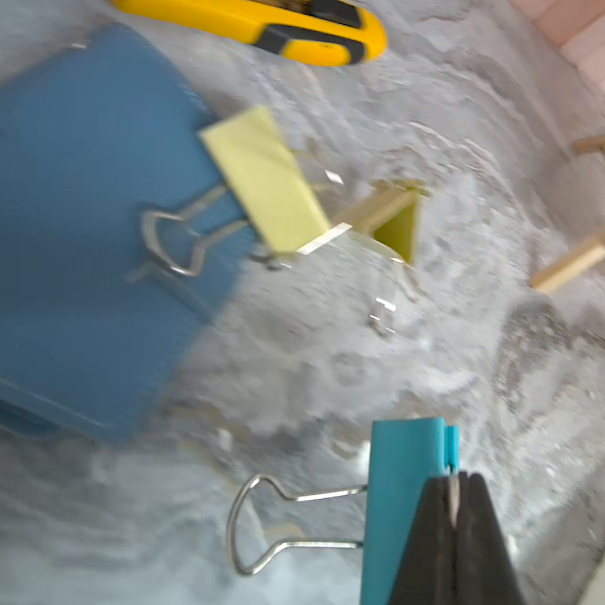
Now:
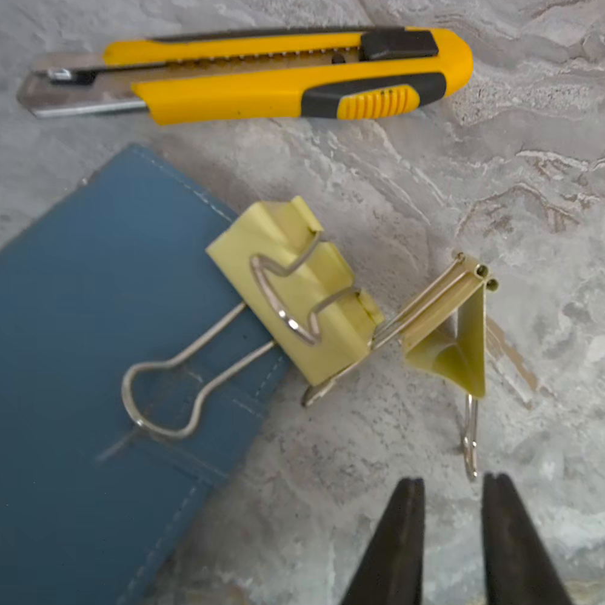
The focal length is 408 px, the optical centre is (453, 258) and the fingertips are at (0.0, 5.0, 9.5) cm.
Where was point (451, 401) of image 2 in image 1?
[363, 290]
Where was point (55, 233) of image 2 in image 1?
[57, 83]
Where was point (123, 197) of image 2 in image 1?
[117, 70]
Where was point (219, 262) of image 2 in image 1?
[212, 146]
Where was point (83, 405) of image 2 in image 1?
[98, 237]
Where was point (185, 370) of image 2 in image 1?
[184, 225]
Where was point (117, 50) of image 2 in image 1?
out of view
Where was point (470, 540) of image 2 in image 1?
[376, 384]
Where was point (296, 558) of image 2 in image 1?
[258, 389]
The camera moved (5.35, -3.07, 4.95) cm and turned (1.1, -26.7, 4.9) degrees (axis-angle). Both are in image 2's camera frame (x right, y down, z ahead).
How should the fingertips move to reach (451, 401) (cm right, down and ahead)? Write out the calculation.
In image 1: (363, 290)
Lens distortion: small
Without the rotation = (363, 290) rotated by (-1.1, 26.7, -4.9) degrees = (560, 298)
Shift in x = 560 - 451 = 109 px
Pixels from centre = 560 - 453 = 107 px
Depth = (focal length * move right - pixels from centre * move ahead) / shift = (408 * 5.35 - 107 * 4.95) / 109 = (2182.8 - 529.65) / 109 = 1653.15 / 109 = 15.2 cm
Right of the camera: about -0.1 cm
Down from the camera: about 5.0 cm
Offset = (right, down, depth) - fingertips = (-0.1, 5.0, 15.2) - (0.0, 5.0, 9.5) = (-0.1, 0.0, 5.7) cm
Between the fingers? no
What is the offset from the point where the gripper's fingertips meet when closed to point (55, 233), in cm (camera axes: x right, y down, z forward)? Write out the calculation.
In image 1: (57, 83)
Lens distortion: small
Without the rotation = (57, 83) rotated by (-1.1, 26.7, -4.9) degrees = (317, 154)
Shift in x = 317 - 55 = 262 px
Pixels from centre = 317 - 453 = -136 px
Depth = (focal length * move right - pixels from centre * move ahead) / shift = (408 * 5.35 - (-136) * 4.95) / 262 = (2182.8 - (-673.2)) / 262 = 2856 / 262 = 10.9 cm
Right of the camera = (x - centre x) * depth / focal length = (55 - 453) * 10.9 / 408 = -10.6 cm
Down from the camera = (y - centre y) * depth / focal length = (233 - 258) * 10.9 / 408 = -0.7 cm
Offset = (right, down, depth) - fingertips = (-10.6, -0.7, 10.9) - (0.0, 5.0, 9.5) = (-10.6, -5.7, 1.4) cm
Between the fingers? no
